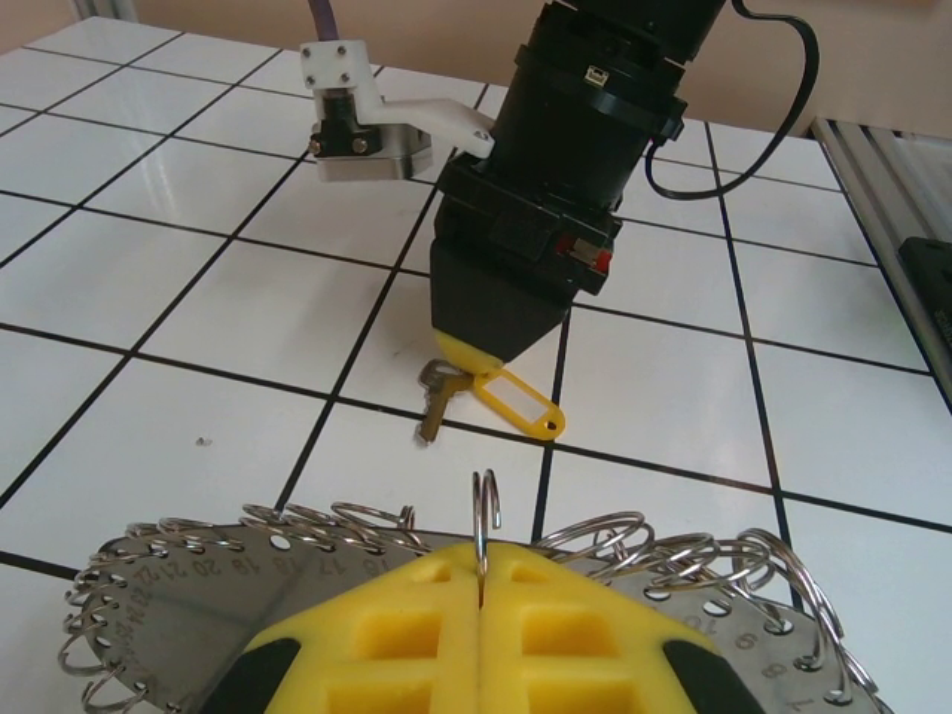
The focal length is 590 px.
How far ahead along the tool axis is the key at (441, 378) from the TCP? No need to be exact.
approximately 180 mm
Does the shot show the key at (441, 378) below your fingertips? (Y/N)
N
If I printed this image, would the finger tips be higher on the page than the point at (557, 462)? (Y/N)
N
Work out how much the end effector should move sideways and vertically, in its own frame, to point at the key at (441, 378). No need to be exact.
left 18 mm, down 61 mm
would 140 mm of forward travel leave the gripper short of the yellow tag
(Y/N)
Y
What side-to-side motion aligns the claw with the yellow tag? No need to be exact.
right 10 mm
